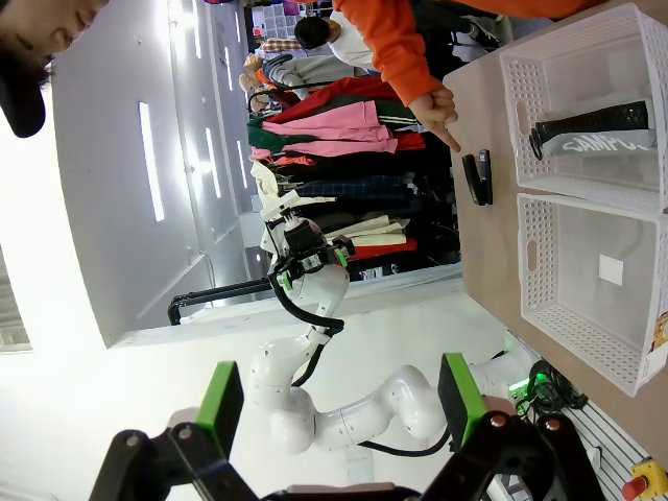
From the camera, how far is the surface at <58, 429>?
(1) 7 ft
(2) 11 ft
(1) 7 ft
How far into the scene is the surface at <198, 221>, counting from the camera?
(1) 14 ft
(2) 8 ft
(1) 14 ft
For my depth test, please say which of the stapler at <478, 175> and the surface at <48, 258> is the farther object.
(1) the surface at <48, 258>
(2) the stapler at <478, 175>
(1) the surface at <48, 258>
